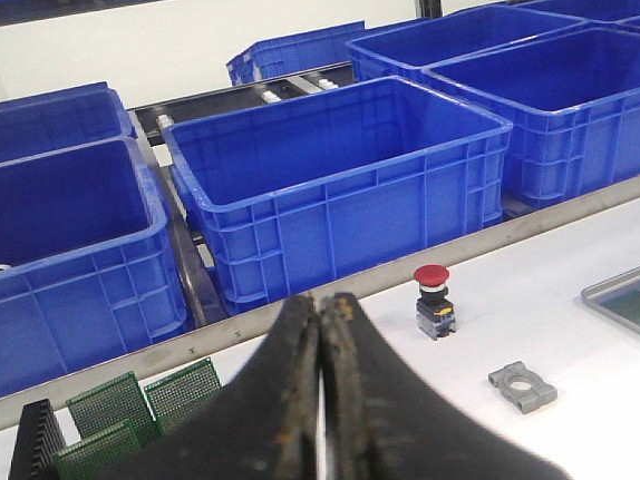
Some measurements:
The 3D distance between point (131,254) and point (338,390) comes to 51.6 centimetres.
Looking at point (131,254) and point (338,390), the camera sits closer to point (338,390).
Of point (132,282) and point (34,197), the one with the larger depth is point (34,197).
Point (19,125) and point (311,332) differ in depth, and the closer of them is point (311,332).
In camera coordinates, point (271,295) has a depth of 67.2 centimetres.
Point (311,332) and point (34,197) are 79.8 centimetres apart.
distance from point (271,295) to point (132,282) is roughly 16.6 centimetres
